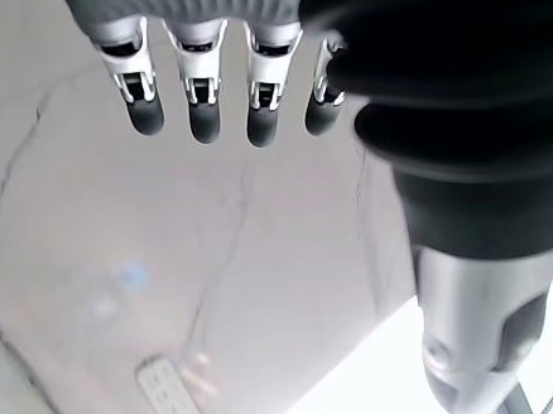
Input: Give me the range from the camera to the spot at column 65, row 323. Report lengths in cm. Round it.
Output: 62 centimeters
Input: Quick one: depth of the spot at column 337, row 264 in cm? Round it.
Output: 91 centimeters
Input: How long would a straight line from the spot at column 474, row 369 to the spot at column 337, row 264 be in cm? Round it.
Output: 79 centimeters
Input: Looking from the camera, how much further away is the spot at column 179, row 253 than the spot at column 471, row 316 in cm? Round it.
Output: 63 centimeters
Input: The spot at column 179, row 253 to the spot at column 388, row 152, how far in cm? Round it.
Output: 71 centimeters
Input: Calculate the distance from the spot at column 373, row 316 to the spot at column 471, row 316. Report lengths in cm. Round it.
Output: 86 centimeters
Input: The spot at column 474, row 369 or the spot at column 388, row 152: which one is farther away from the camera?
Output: The spot at column 474, row 369
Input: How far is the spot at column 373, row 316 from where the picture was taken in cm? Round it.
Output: 92 centimeters
